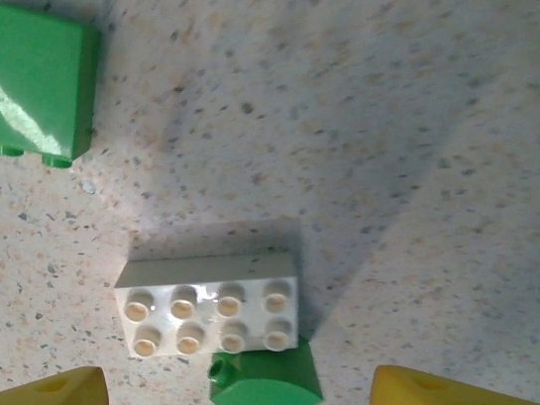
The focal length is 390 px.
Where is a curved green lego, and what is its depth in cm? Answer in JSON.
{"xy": [266, 389], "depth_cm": 13.9}
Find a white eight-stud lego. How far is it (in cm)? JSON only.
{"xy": [207, 315], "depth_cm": 13.9}
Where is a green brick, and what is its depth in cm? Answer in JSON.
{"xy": [31, 79], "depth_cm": 10.9}
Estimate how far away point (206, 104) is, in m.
0.126
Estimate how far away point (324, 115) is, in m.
0.128
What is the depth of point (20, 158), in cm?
13.4
